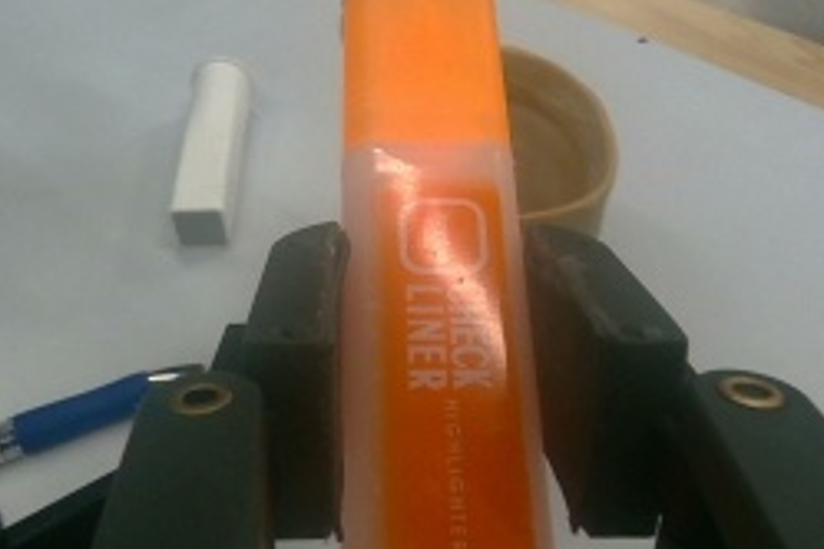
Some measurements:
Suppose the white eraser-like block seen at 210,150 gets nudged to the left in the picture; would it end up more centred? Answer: no
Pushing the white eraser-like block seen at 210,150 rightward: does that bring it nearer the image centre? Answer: yes
